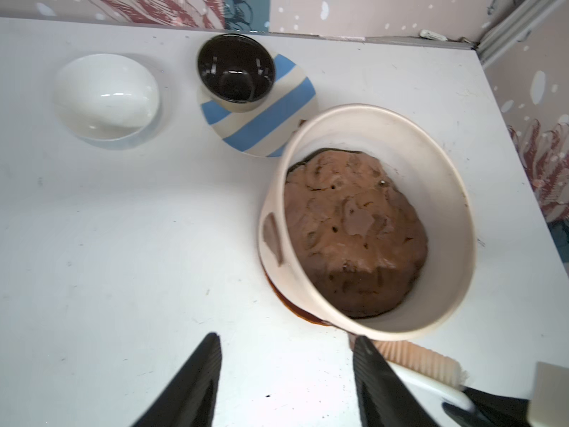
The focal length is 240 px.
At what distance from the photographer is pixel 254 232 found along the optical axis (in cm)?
35.7

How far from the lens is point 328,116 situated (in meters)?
0.23

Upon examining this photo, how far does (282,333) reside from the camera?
0.33m

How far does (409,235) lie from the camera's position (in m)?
0.28

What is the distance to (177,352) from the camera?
30.2 cm

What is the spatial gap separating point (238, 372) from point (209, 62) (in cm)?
40.5

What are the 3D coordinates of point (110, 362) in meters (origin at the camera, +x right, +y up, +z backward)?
(-0.203, -0.163, -0.286)

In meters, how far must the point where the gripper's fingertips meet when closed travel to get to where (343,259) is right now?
0.17

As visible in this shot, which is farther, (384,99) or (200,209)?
(384,99)

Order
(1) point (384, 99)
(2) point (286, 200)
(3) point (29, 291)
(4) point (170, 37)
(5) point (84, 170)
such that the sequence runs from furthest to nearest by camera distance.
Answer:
(1) point (384, 99) > (4) point (170, 37) > (5) point (84, 170) > (3) point (29, 291) > (2) point (286, 200)

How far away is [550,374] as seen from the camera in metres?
0.12

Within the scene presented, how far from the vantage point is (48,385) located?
0.888 ft

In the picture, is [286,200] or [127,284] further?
[127,284]

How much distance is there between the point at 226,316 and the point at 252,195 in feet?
0.53

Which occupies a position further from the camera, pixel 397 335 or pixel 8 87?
pixel 8 87

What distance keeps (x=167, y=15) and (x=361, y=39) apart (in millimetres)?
397

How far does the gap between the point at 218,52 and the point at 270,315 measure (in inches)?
14.51

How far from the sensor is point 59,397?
0.886 ft

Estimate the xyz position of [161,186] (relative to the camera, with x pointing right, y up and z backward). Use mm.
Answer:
(-176, 37, -346)

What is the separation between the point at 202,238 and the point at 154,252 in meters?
0.06

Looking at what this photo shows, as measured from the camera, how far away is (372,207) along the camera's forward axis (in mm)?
279

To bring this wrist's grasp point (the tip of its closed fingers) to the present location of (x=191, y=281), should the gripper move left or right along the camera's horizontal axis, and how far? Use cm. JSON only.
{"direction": "left", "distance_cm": 12.6}

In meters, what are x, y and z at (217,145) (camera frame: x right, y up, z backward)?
(-0.106, 0.100, -0.378)

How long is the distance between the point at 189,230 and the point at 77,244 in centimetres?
13.3

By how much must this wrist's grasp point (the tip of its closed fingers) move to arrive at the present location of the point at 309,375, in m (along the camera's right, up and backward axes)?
(0.032, -0.155, -0.230)

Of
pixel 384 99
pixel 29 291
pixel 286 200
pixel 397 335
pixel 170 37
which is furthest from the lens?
pixel 384 99

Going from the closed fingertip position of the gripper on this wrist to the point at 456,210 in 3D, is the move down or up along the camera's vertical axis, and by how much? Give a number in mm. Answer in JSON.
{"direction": "up", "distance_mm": 52}
